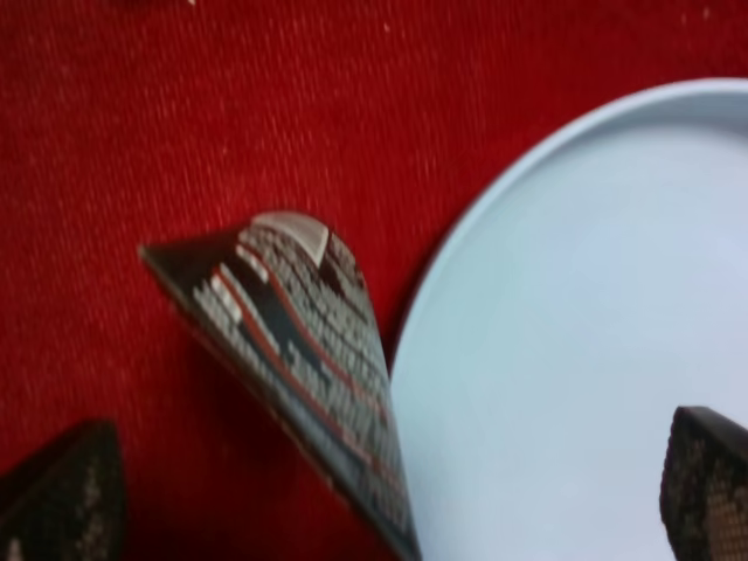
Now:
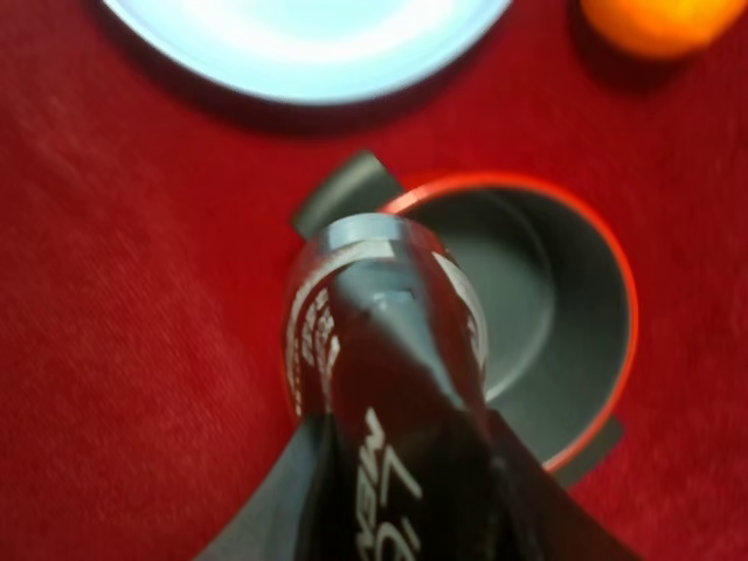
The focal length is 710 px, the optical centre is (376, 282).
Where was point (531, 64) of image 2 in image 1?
out of view
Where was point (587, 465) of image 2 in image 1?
out of view
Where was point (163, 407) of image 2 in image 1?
out of view
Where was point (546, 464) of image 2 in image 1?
out of view
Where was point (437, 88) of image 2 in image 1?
out of view
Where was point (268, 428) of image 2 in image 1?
out of view
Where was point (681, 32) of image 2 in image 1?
out of view
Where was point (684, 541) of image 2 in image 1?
out of view
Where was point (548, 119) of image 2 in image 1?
out of view
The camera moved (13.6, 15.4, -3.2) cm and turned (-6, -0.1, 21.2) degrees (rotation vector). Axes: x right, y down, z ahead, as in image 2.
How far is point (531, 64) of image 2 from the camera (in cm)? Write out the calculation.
In image 1: out of view, so can't triangulate
Depth ≈ 34.6 cm
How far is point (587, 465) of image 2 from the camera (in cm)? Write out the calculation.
In image 1: out of view, so can't triangulate
Depth ≈ 33.8 cm
